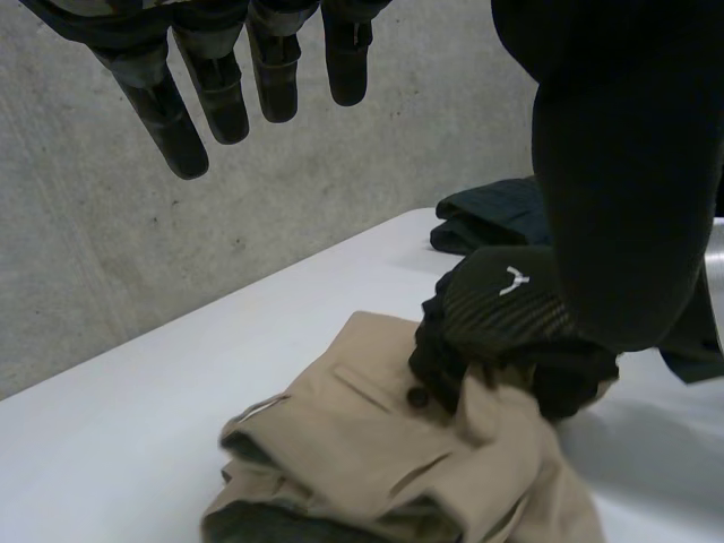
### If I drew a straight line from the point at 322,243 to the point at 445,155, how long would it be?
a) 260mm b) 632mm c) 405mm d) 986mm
c

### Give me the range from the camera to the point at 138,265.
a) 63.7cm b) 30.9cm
a

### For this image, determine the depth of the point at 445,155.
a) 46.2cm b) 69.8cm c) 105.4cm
c

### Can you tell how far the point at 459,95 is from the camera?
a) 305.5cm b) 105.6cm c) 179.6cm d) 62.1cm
b

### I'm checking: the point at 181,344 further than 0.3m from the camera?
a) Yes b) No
a

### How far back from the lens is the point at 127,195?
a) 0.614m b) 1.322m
a

